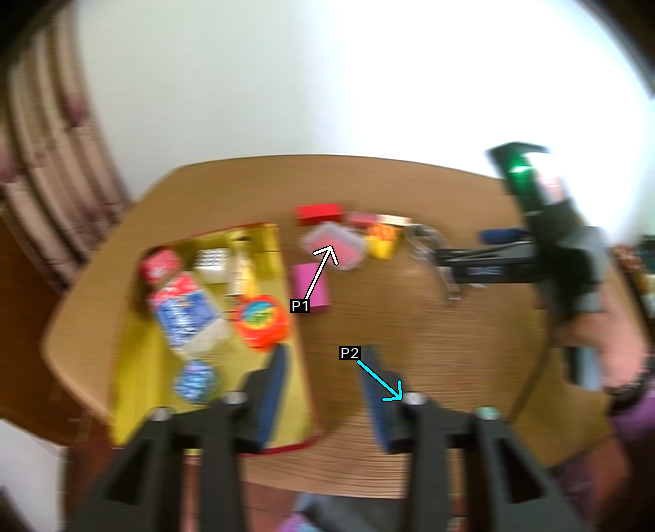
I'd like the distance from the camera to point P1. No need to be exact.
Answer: 12 in.
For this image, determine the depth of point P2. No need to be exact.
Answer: 3 in.
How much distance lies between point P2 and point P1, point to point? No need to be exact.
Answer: 9 in.
